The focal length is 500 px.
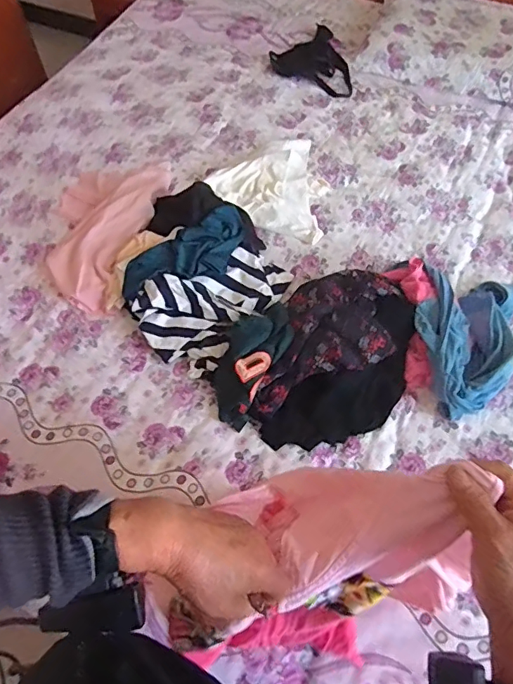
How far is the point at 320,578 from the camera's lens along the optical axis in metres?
0.42

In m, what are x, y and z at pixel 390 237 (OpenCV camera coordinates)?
(0.333, -0.261, 1.245)

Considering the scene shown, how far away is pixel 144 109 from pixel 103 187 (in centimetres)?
35.5

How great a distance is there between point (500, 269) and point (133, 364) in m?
0.88

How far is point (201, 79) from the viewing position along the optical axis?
1632 millimetres

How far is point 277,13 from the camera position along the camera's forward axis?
1.86 m

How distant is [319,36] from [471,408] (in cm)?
145.9

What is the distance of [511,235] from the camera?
48.90 inches

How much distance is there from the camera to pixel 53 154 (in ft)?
4.67

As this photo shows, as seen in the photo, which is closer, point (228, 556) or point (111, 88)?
point (228, 556)

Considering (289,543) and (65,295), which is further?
(65,295)

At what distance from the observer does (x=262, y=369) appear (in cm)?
95.6

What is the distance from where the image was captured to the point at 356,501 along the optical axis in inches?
17.22

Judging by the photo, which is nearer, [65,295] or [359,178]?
[65,295]

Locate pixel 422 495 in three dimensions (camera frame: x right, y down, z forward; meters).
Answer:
(0.131, 0.121, 0.393)

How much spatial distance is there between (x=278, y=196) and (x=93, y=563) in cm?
107.0

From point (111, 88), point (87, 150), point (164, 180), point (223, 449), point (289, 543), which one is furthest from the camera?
point (111, 88)

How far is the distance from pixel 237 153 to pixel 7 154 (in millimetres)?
662

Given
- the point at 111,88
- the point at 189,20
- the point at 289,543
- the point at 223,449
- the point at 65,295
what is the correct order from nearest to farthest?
1. the point at 289,543
2. the point at 223,449
3. the point at 65,295
4. the point at 111,88
5. the point at 189,20

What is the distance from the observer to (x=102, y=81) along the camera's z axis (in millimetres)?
1635

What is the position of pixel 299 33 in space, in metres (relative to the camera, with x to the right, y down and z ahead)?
(0.152, -1.105, 1.791)

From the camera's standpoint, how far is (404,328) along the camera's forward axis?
1029 millimetres

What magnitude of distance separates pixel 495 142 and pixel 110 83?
47.37 inches
